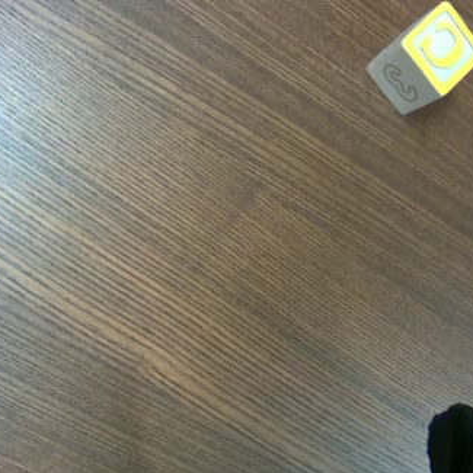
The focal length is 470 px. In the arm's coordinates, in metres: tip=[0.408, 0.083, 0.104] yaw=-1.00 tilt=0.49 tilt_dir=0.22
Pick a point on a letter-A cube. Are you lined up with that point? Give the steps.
Letter-A cube: at (435, 53)
Spot straight below the gripper: (165, 338)
Error right in the picture ≈ 0.110 m
Error up in the picture ≈ 0.124 m
Picture right, in the arm's axes = (cos(yaw), sin(yaw)) = (cos(-1.00), sin(-1.00)) = (0.540, -0.841)
Picture up, in the arm's axes = (-sin(yaw), cos(yaw)) = (0.841, 0.540)
Move = error right * picture right + error up * picture up = 0.110 * (0.540, -0.841) + 0.124 * (0.841, 0.540) = (0.164, -0.026) m
Goal = tip + move = (0.408, 0.083) + (0.164, -0.026) = (0.572, 0.057) m
Distance to move = sqrt(0.164^2 + (-0.026)^2) = 0.166 m
Lined up (within 0.02 m)? 0.166 >= 0.02, so no
